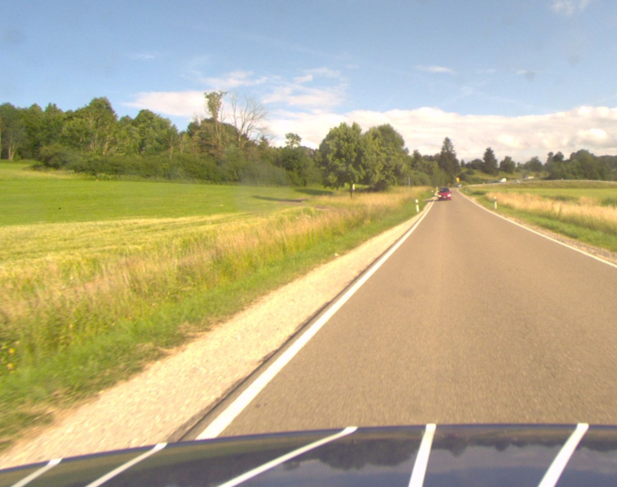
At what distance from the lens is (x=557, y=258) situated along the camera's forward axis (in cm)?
995

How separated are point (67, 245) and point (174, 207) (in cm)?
2670

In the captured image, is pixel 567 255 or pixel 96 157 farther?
pixel 96 157

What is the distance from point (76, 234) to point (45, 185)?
1716 inches

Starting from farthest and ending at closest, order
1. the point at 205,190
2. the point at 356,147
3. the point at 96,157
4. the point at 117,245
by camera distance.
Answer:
1. the point at 96,157
2. the point at 205,190
3. the point at 356,147
4. the point at 117,245

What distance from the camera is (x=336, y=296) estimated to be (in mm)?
8374

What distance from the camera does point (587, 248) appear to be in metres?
11.3

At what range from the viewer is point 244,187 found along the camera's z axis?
266 feet

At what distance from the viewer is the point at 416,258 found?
11825 millimetres

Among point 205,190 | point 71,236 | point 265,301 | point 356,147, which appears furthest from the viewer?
point 205,190

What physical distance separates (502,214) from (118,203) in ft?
120

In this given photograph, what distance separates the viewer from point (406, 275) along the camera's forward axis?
367 inches

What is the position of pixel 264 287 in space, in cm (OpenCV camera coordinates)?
(-70, 83, 933)

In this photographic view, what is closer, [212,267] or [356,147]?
[212,267]

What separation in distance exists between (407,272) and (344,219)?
10694mm

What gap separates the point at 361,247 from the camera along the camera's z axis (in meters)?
15.6

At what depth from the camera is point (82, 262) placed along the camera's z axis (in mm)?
15918

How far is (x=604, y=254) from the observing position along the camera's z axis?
1020cm

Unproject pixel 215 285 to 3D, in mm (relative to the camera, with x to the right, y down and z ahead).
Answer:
(-1759, 844, 10466)

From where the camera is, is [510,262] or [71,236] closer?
[510,262]

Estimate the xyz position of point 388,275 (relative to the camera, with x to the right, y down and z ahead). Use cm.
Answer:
(173, 69, 945)

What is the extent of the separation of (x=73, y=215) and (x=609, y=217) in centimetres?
3808

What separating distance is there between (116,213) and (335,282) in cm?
3472
